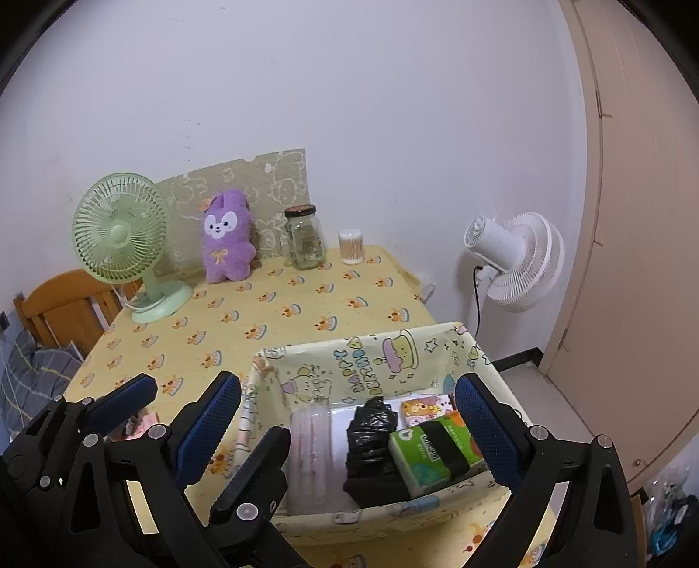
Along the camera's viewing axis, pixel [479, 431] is 83 millimetres out.
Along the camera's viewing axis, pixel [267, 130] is 538 millimetres out.
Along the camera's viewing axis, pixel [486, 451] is 76 millimetres out.
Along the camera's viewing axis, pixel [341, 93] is 514 millimetres out.
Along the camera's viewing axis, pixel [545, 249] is 504 millimetres out.
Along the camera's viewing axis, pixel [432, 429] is 183 millimetres out.
